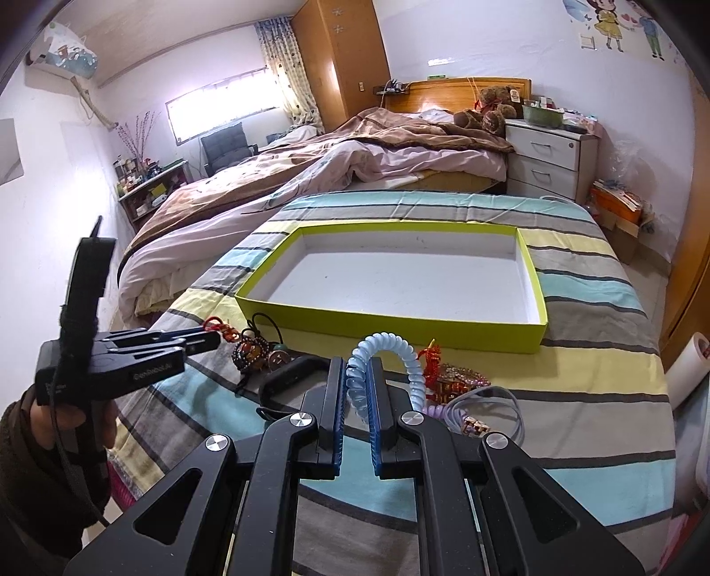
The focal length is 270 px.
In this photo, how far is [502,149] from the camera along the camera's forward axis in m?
0.994

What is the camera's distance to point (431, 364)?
0.170 meters

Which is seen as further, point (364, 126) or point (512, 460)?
point (364, 126)

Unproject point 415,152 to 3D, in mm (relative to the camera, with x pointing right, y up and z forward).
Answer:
(250, 586, 971)

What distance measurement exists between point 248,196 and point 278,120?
2286mm

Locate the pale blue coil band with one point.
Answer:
[391,359]

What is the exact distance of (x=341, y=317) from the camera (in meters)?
0.219

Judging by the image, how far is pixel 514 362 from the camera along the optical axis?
0.587 ft

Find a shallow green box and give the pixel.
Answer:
(391, 326)

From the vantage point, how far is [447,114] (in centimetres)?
146.5

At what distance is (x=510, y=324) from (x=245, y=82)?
128.52 inches

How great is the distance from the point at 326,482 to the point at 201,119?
3.196 m

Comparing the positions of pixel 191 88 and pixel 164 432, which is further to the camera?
pixel 191 88

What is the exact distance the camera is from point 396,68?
1.842m

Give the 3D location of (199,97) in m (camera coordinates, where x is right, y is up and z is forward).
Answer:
(-1.610, 2.098, 1.935)

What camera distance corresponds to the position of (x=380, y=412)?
78 millimetres

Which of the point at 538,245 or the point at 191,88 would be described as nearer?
the point at 538,245

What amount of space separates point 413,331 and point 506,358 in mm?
78

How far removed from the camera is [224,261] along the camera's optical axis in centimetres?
40.0

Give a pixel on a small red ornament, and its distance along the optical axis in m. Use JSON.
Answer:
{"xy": [433, 361], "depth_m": 0.171}
